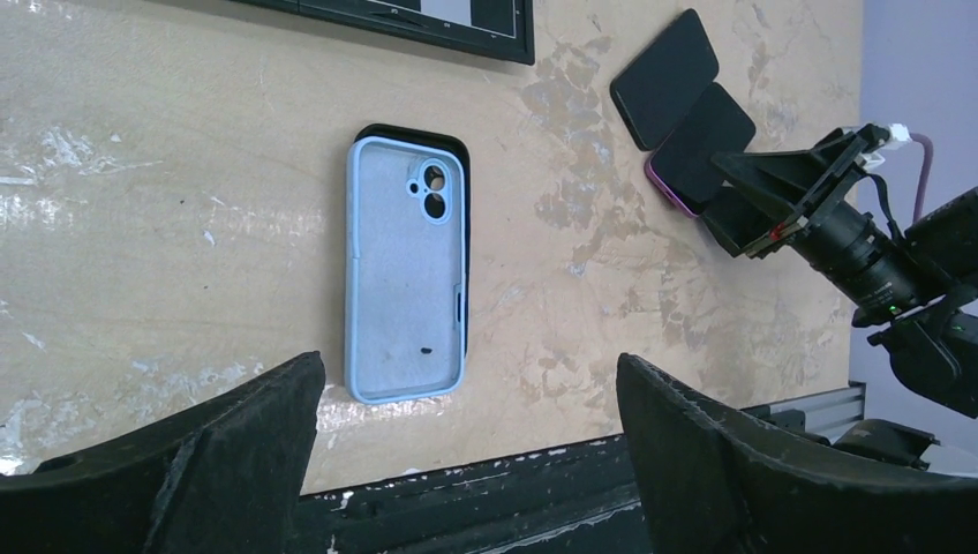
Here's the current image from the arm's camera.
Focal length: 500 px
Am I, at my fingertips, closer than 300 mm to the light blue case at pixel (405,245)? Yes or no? Yes
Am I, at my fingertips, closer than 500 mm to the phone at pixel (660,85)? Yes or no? Yes
